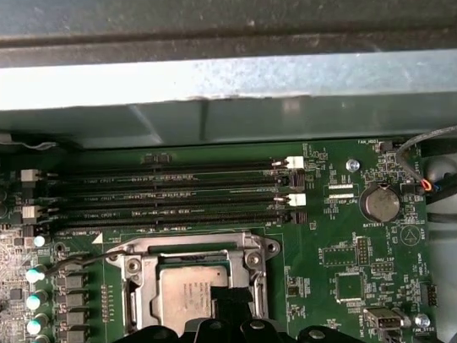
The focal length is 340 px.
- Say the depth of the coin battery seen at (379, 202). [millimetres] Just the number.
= 195
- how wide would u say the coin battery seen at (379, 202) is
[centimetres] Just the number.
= 2.3
